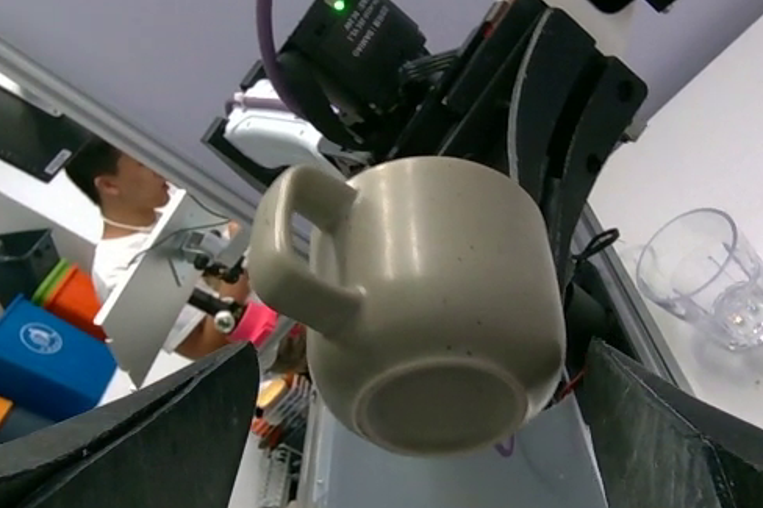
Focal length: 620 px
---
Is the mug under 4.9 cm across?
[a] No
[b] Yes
[a]
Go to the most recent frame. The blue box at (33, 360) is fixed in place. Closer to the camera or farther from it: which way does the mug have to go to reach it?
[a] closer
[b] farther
[b]
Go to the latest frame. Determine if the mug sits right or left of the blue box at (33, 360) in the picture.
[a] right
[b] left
[a]
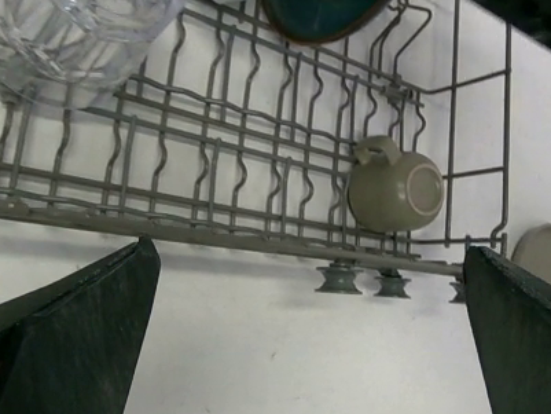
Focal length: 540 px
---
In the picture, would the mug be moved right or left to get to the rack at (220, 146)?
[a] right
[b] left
[b]
